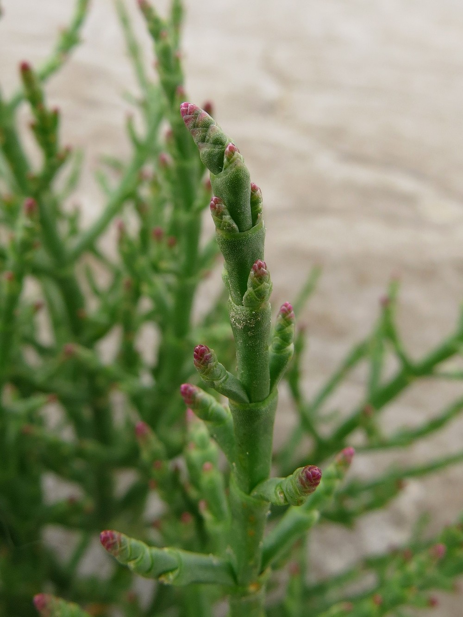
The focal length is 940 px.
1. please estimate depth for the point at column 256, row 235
80mm
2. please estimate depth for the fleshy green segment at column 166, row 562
97mm
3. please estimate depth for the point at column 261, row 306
82mm
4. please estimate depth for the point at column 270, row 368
90mm
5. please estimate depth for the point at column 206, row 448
119mm
